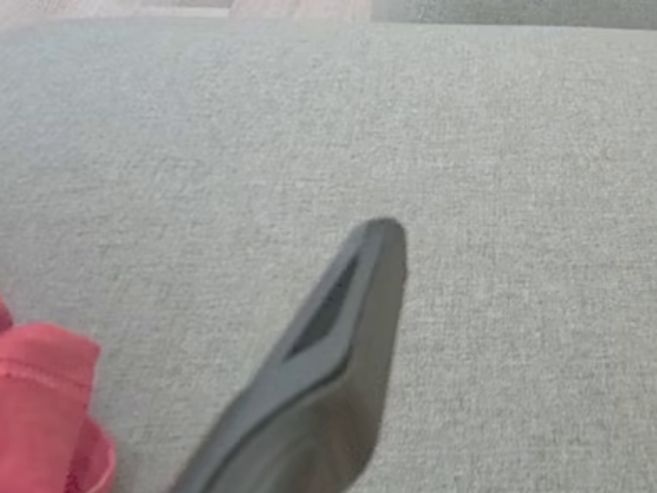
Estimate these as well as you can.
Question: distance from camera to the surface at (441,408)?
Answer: Estimated at 22.9 cm.

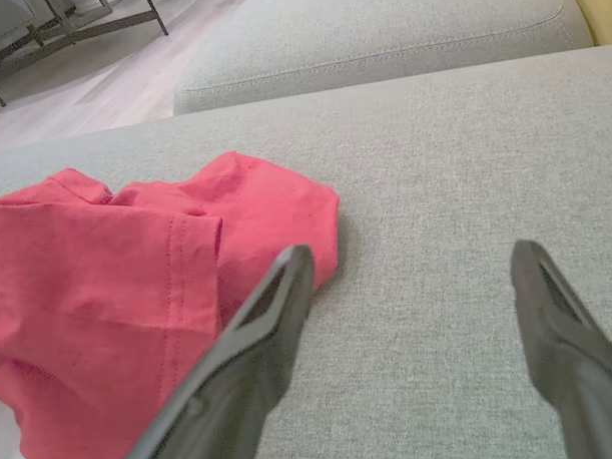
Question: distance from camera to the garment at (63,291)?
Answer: Estimated at 20.0 cm.

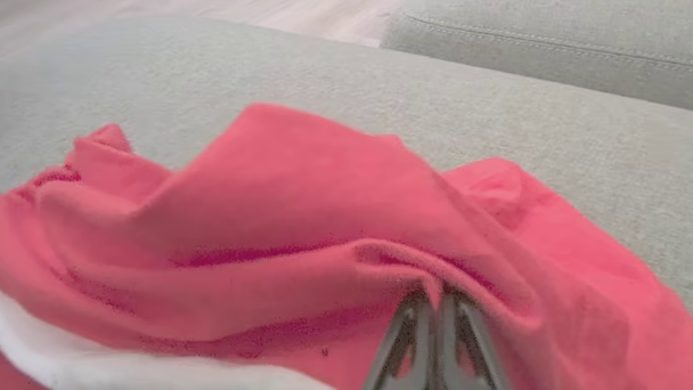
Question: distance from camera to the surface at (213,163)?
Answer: Estimated at 14.4 cm.

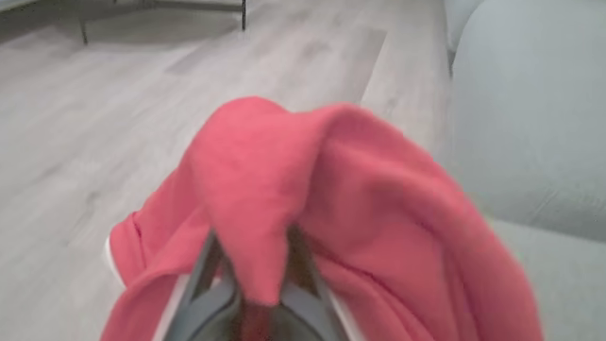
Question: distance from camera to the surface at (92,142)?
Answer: Estimated at 121.5 cm.

